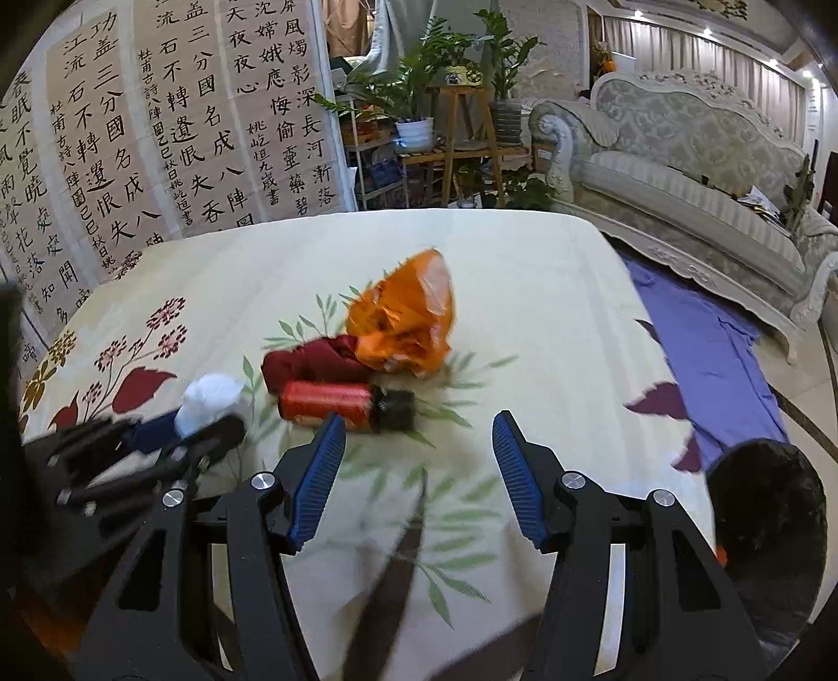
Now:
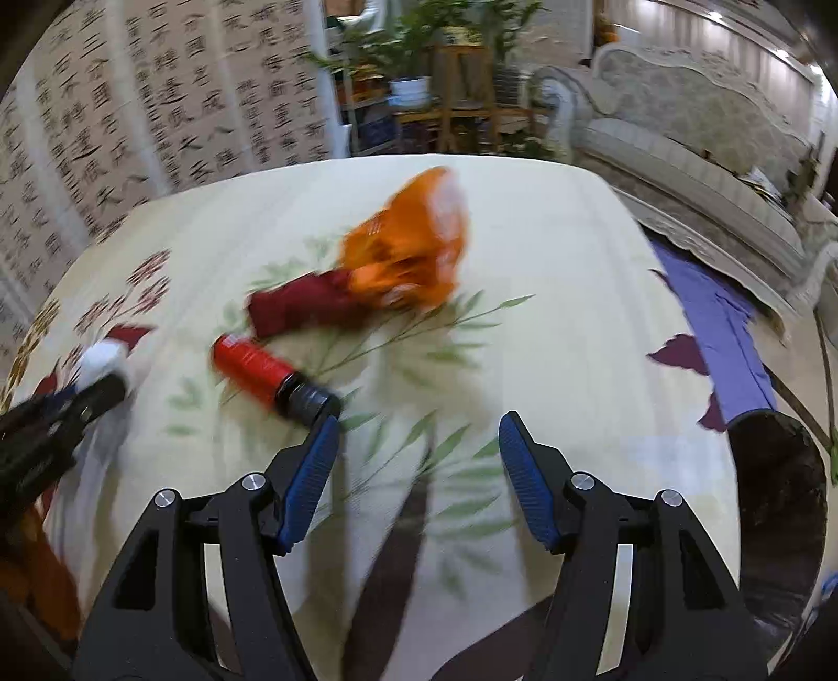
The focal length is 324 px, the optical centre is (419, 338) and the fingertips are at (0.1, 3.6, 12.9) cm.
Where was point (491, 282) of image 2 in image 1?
[481, 342]
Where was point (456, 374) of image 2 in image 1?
[448, 430]
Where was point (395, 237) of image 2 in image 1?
[393, 310]
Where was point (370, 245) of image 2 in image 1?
[372, 314]
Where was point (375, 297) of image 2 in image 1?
[377, 363]
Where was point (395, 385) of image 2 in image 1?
[393, 441]
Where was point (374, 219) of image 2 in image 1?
[375, 289]
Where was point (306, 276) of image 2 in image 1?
[317, 340]
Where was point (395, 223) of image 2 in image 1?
[393, 298]
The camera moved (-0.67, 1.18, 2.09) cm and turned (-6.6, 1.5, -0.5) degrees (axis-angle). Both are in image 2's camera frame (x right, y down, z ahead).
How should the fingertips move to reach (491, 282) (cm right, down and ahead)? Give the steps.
Match in image 1: (481, 342)
Lens distortion: too large to triangulate
Depth by eye ~ 18.0 cm
Right of the camera = (x - centre x) * depth / focal length = (491 - 419) * 18.0 / 324 = 4.0 cm
Down from the camera = (y - centre y) * depth / focal length = (282 - 338) * 18.0 / 324 = -3.1 cm
Offset = (right, down, depth) - fingertips = (4.0, -3.1, 18.0) - (0.1, 3.6, 12.9) = (3.9, -6.7, 5.1) cm
Would the fingertips close on that exact spot? no
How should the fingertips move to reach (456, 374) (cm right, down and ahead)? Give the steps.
Match in image 1: (448, 430)
Lens distortion: small
With the camera's turn undone = (448, 430) rotated by (6.6, -1.5, 0.5) degrees = (438, 391)
Parallax in x = 438 - 456 = -18 px
Pixels from centre = 438 - 419 = 19 px
Depth = (focal length * move right - pixels from centre * move ahead) / parallax = (324 * (-0.67) - 19 * 2.09) / (-18) = (-217.08 - 39.71) / (-18) = -256.79 / (-18) = 14.3 cm
Right of the camera = (x - centre x) * depth / focal length = (456 - 419) * 14.3 / 324 = 1.6 cm
Down from the camera = (y - centre y) * depth / focal length = (374 - 338) * 14.3 / 324 = 1.6 cm
Offset = (right, down, depth) - fingertips = (1.6, 1.6, 14.3) - (0.1, 3.6, 12.9) = (1.5, -2.0, 1.4) cm
Would the fingertips close on that exact spot? no
